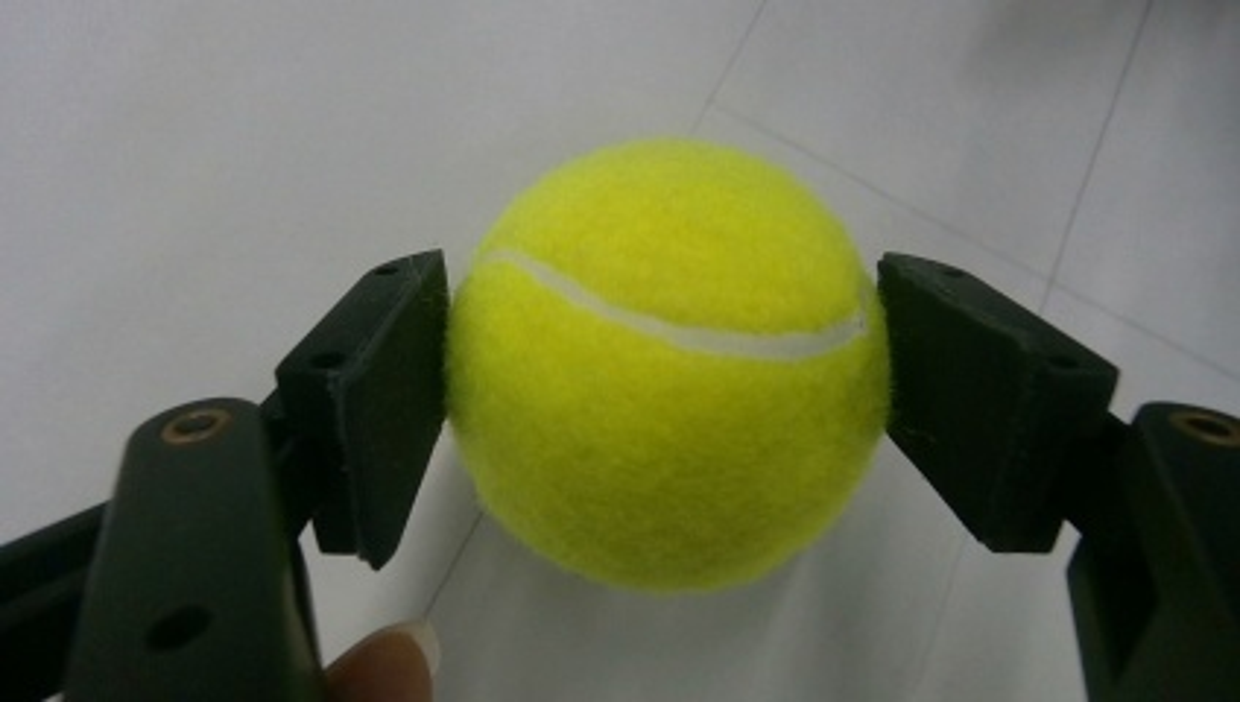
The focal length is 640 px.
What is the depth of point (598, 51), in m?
0.15
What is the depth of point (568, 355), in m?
0.07
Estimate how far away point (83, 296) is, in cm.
12.3
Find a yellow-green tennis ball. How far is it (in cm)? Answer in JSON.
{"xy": [668, 334], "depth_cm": 7.1}
